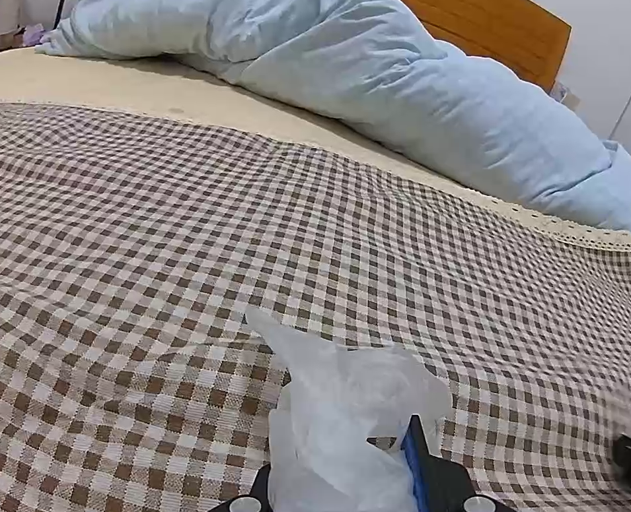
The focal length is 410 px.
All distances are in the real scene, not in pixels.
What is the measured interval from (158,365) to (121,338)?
23 mm

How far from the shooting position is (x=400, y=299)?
0.243m

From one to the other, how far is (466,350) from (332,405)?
14.7 centimetres

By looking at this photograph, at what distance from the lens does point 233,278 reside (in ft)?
0.708

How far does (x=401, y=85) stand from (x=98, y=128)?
0.365m

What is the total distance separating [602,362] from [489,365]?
0.137m

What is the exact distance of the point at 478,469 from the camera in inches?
5.81

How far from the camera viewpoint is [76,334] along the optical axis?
0.506ft

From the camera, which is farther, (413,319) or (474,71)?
(474,71)

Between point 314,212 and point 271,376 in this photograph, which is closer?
point 271,376

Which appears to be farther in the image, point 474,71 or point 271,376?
point 474,71

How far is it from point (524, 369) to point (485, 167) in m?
0.365

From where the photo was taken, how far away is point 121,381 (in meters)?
0.142

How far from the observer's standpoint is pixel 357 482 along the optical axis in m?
0.074

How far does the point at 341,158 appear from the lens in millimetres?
445

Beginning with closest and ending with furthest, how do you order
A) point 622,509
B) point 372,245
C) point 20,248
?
point 622,509 → point 20,248 → point 372,245

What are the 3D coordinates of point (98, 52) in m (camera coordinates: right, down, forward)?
(-0.475, -0.464, 0.718)

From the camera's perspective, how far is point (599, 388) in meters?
0.219

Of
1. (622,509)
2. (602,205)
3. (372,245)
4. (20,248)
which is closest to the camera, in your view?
(622,509)

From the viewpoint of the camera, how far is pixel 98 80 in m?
0.570

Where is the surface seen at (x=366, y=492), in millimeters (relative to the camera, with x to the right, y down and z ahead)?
(10, 48, 72)

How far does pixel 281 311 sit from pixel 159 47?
28.93 inches

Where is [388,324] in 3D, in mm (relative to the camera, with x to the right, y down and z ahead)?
(40, 37, 217)
